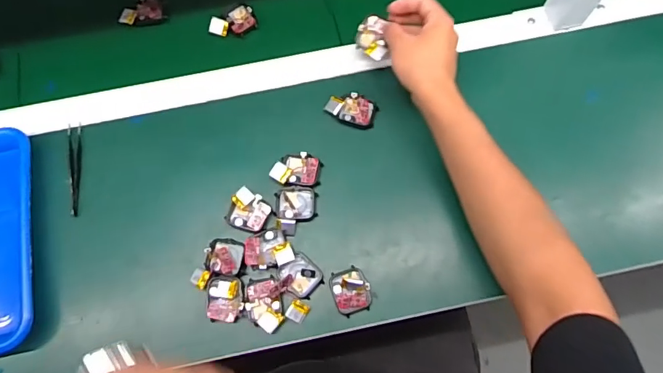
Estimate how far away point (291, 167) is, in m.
0.521
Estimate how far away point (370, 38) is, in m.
0.528
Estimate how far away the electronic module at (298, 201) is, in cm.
51.8
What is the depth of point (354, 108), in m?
0.542
